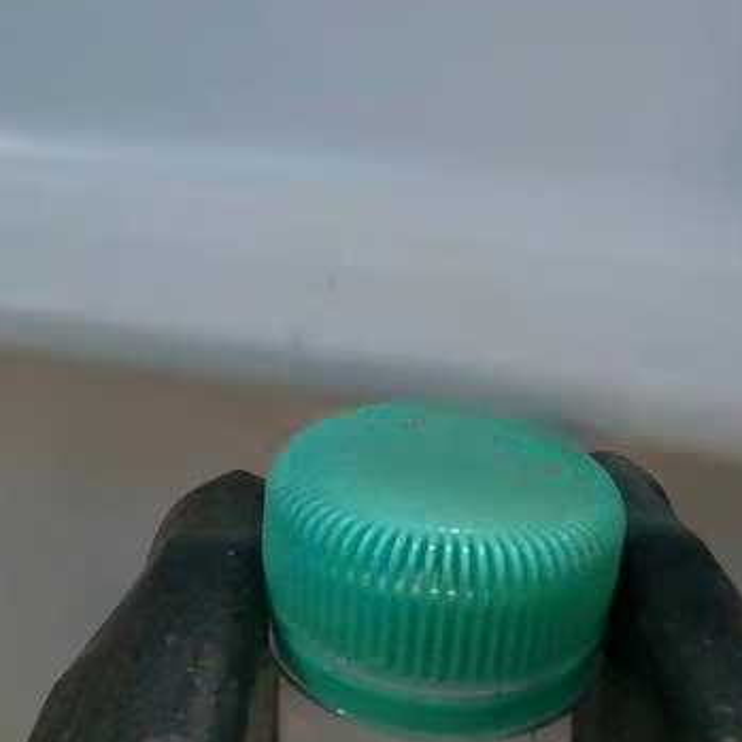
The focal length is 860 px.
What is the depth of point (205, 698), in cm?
6.1
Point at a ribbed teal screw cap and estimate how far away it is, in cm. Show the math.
Location: (445, 543)
Edge pixels: (264, 546), (608, 599)
Apparent size = √((608 - 264)² + (599 - 546)²) = 348 px
Physical size ≈ 2.8 cm
Depth = focal length × physical size / apparent size = 860 × 2.8 / 348 = 6.9 cm
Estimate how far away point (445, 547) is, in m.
0.065
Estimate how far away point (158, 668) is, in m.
0.062
